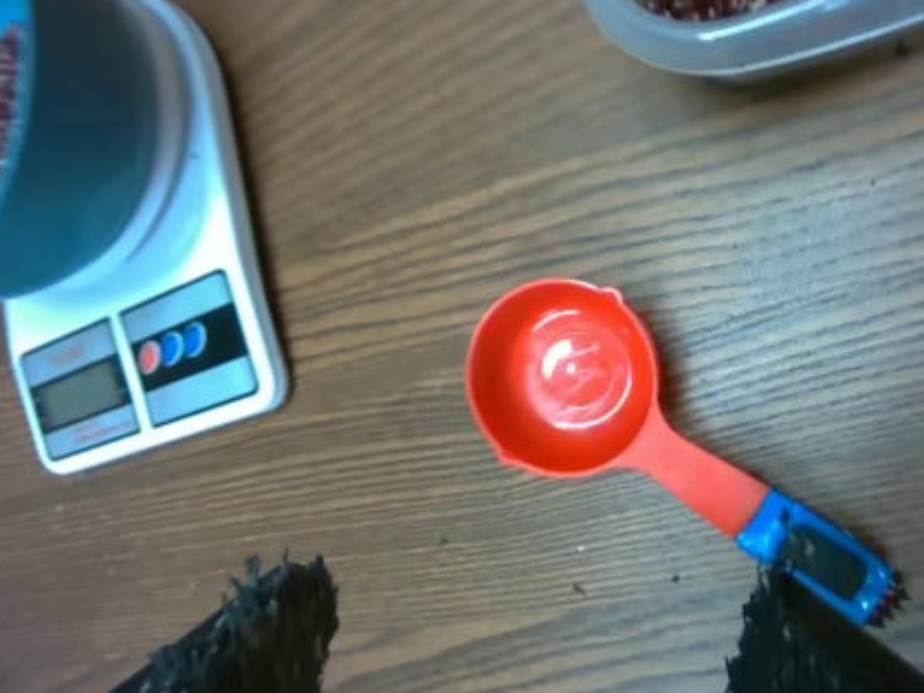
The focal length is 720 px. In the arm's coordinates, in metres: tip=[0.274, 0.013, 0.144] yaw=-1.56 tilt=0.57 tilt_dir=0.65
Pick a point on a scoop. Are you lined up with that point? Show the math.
Scoop: pixel (559, 370)
Spot straight below the gripper: (705, 465)
Gap right in the picture ≈ -0.051 m
Gap up in the picture ≈ 0.030 m
Picture right, in the arm's axes = (cos(yaw), sin(yaw)) = (cos(-1.56), sin(-1.56)) = (0.011, -1.000)
Picture up, in the arm's axes = (-sin(yaw), cos(yaw)) = (1.000, 0.011)
Move = gap right × picture right + gap up × picture up = -0.051 × (0.011, -1.000) + 0.030 × (1.000, 0.011) = (0.029, 0.051) m
New position = tip + move = (0.274, 0.013) + (0.029, 0.051) = (0.303, 0.064) m
Distance to move = √(0.029² + 0.051²) = 0.059 m
Lined up (within 0.02 m)? 0.059 ≥ 0.02, so no
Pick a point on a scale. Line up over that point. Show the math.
Scale: pixel (144, 342)
Spot straight below the gripper: (705, 465)
Gap right in the picture ≈ -0.252 m
Gap up in the picture ≈ 0.040 m
Picture right, in the arm's axes = (cos(yaw), sin(yaw)) = (cos(-1.56), sin(-1.56)) = (0.011, -1.000)
Picture up, in the arm's axes = (-sin(yaw), cos(yaw)) = (1.000, 0.011)
Move = gap right × picture right + gap up × picture up = -0.252 × (0.011, -1.000) + 0.040 × (1.000, 0.011) = (0.037, 0.252) m
New position = tip + move = (0.274, 0.013) + (0.037, 0.252) = (0.311, 0.265) m
Distance to move = √(0.037² + 0.252²) = 0.255 m
Lined up to begin with (within 0.02 m)? 0.255 ≥ 0.02, so no
